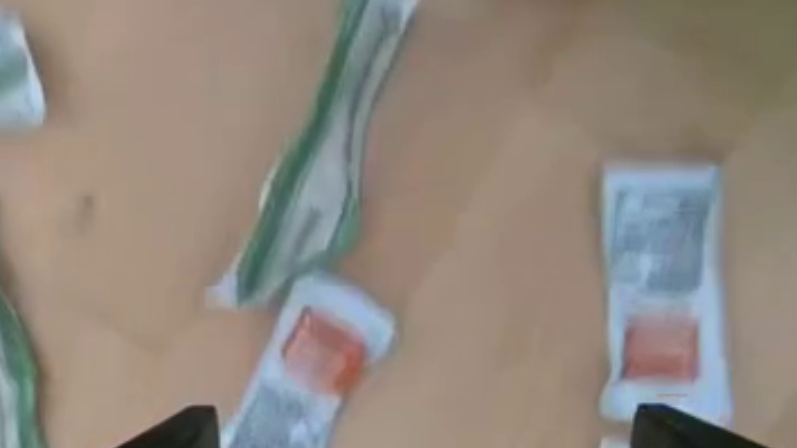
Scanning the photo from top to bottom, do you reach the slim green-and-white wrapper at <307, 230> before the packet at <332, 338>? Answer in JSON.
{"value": "yes"}

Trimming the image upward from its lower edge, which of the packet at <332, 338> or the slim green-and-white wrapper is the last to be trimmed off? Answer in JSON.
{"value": "the slim green-and-white wrapper"}

